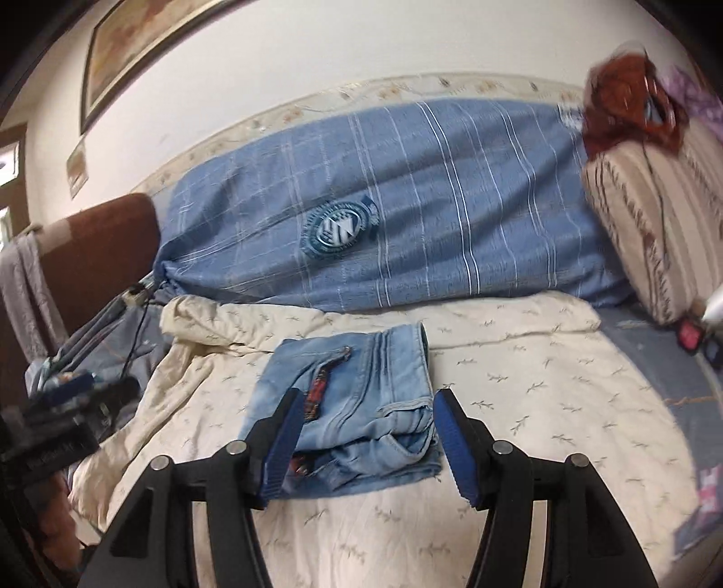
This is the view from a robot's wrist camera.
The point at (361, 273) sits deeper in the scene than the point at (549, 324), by 6 in.
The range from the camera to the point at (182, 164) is 30 in.
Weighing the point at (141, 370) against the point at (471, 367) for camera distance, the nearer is the point at (471, 367).
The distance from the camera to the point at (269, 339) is 20 in.
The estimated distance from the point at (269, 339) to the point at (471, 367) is 14 in.
